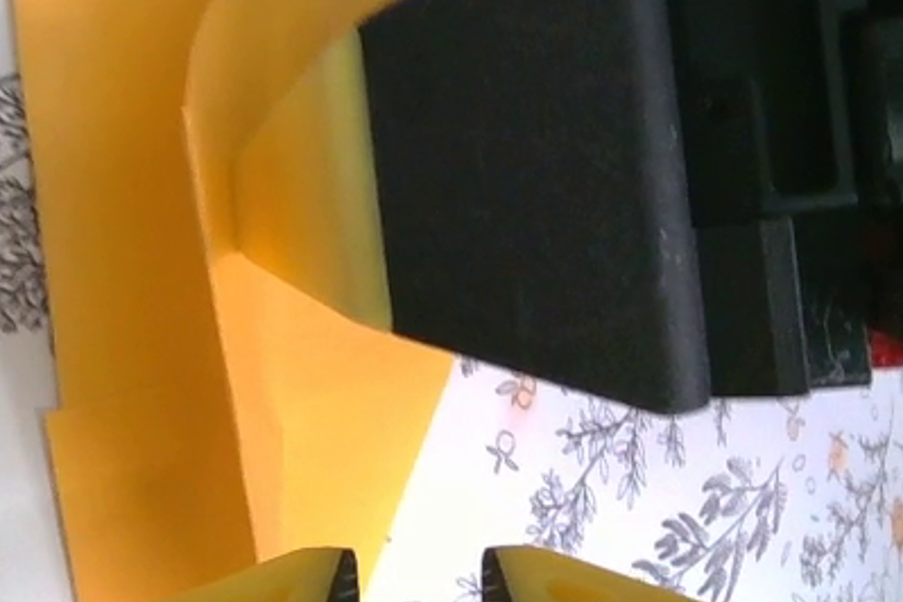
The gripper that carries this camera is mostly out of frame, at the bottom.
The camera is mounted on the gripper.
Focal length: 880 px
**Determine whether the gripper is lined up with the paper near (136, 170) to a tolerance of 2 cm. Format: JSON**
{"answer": false}

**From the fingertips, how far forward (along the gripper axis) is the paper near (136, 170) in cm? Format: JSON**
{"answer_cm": 7.1}

